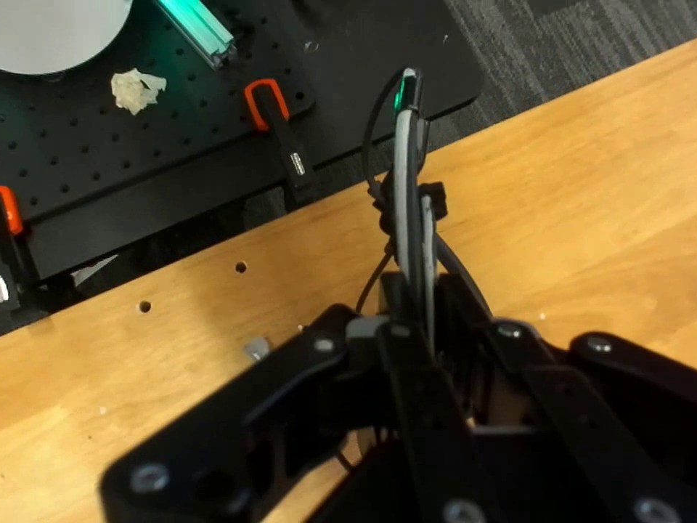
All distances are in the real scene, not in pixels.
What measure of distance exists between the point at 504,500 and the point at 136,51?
0.488 m

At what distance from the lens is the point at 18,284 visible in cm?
38.7

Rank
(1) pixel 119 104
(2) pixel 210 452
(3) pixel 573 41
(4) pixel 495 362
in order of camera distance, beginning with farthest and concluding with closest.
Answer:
(3) pixel 573 41 > (1) pixel 119 104 > (4) pixel 495 362 > (2) pixel 210 452

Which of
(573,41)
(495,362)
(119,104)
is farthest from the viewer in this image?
(573,41)

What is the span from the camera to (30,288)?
0.403 metres

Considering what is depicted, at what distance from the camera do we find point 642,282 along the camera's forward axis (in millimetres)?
441

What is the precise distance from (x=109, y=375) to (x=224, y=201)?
16.3cm

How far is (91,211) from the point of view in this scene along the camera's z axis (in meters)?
0.432

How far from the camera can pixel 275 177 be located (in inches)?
17.60

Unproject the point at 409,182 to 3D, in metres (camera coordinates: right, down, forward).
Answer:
(0.018, -0.024, 0.163)

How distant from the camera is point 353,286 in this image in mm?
427

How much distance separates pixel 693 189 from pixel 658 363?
16.56 inches

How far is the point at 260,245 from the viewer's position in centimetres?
42.9

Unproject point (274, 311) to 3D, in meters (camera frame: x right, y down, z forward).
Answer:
(-0.058, 0.039, 0.419)

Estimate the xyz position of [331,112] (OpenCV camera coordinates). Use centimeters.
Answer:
(-1.5, -12.8, 46.1)

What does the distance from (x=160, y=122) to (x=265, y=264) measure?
0.153 metres

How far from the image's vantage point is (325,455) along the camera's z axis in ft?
0.393

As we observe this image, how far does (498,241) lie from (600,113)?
15.2 cm

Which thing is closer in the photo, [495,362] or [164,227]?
[495,362]

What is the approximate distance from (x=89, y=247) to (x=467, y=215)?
0.309 metres

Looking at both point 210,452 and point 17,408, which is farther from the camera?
point 17,408

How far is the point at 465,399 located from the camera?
14.0cm
